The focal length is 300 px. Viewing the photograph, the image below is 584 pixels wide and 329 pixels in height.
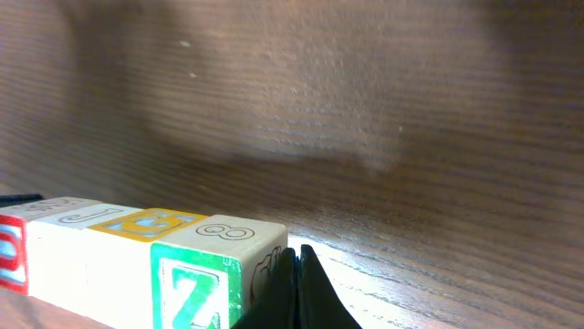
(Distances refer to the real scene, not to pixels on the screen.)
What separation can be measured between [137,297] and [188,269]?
22 millimetres

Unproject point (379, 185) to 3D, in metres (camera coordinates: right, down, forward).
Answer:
(0.038, 0.010, 0.126)

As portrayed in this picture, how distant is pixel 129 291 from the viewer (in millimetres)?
90

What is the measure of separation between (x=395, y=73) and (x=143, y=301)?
0.408ft

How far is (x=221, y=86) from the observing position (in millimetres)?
149

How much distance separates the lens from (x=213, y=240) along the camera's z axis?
0.287ft

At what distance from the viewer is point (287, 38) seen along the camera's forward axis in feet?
0.46

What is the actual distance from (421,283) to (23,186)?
0.24 meters

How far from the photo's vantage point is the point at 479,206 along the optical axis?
115 millimetres

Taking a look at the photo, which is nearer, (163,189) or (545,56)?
(545,56)

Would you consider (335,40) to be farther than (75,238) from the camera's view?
Yes

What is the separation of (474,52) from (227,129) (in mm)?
112

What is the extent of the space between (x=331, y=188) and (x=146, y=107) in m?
0.11

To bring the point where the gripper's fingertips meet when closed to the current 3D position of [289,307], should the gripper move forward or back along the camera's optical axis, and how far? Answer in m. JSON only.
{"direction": "back", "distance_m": 0.032}

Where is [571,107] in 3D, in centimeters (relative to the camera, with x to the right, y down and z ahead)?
(10.2, -2.0, 10.6)

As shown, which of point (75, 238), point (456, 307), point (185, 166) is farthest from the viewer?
point (185, 166)

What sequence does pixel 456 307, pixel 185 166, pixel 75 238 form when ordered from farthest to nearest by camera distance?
pixel 185 166 > pixel 456 307 > pixel 75 238

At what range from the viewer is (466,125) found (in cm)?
11.6

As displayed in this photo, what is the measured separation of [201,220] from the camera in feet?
0.34

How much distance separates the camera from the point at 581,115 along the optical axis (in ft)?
0.35

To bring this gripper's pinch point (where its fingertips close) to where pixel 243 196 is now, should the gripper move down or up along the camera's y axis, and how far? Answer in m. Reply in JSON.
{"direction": "up", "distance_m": 0.018}

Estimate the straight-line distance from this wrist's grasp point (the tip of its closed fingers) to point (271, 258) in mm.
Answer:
9

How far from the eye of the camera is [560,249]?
0.351 ft

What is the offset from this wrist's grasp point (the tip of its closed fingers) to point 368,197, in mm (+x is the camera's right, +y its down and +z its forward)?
(34, -20, 33)

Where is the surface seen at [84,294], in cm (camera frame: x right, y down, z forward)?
(-6.8, 4.4, 9.7)

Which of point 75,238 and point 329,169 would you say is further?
point 329,169

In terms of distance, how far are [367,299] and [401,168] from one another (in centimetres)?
5.8
